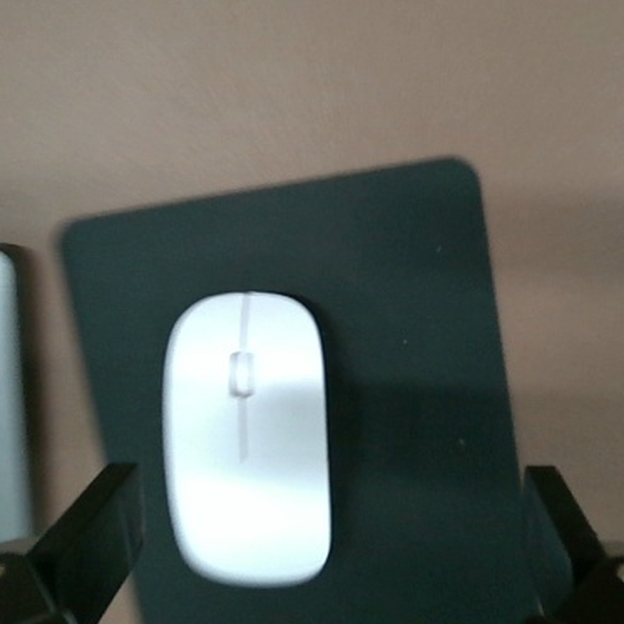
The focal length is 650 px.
* **the white mouse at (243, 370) lateral offset from jaws:** Left 3.6 cm.
* **fingertips to the white mouse along approach axis:** 6.7 cm.
* **Vertical direction from the gripper's centerline to the white mouse in wrist view:** Up.
